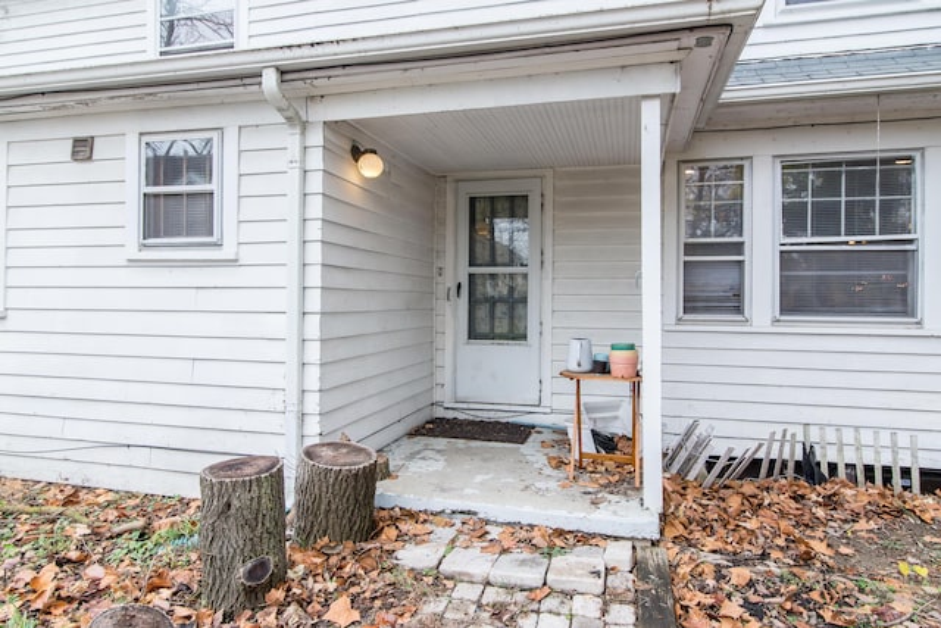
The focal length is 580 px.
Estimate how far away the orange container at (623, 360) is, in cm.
354.1
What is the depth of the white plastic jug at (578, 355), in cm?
372.7
